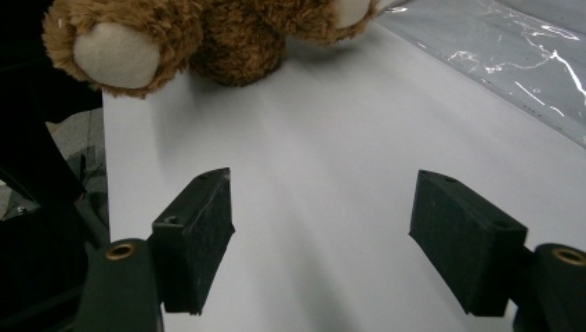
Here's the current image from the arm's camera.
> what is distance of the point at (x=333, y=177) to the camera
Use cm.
19.8 cm
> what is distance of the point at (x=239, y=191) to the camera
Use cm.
20.5 cm
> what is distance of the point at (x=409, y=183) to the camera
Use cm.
18.4 cm
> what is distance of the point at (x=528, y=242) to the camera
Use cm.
14.9 cm
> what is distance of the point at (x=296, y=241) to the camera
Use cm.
17.4 cm
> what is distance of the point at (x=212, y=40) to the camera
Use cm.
24.8 cm
